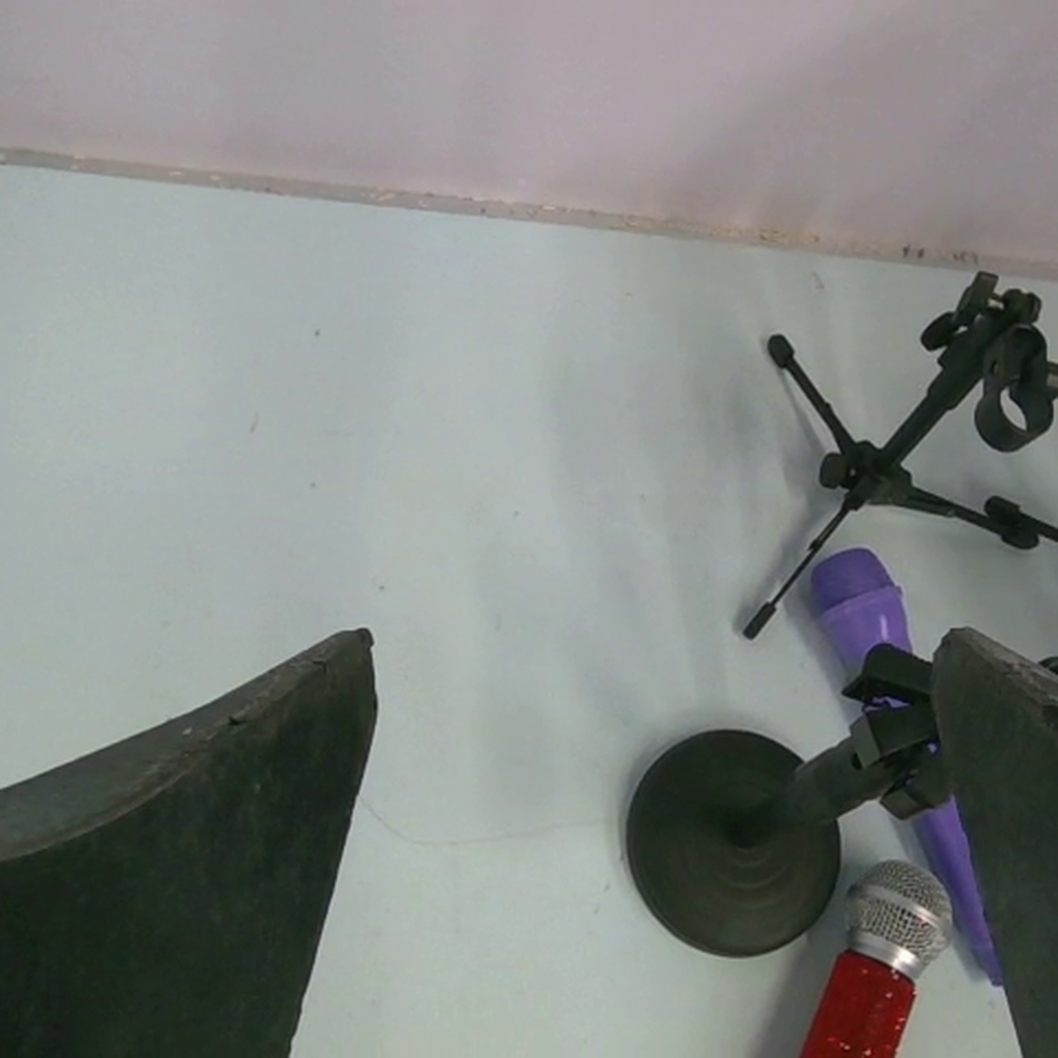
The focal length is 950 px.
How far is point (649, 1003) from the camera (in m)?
0.438
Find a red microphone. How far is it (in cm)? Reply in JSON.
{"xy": [900, 898], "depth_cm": 44.1}
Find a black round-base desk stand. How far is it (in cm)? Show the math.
Location: (730, 827)
Edge pixels: (733, 730), (733, 955)
Apparent span = 955 - 730 = 225 px
Real span: about 10.7 cm
Distance from the camera = focal length * real span / apparent span = 950 * 10.7 / 225 = 45.2 cm
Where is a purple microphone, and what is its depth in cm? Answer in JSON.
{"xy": [854, 589], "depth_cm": 51.8}
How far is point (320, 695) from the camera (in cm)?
12.5
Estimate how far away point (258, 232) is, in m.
0.581
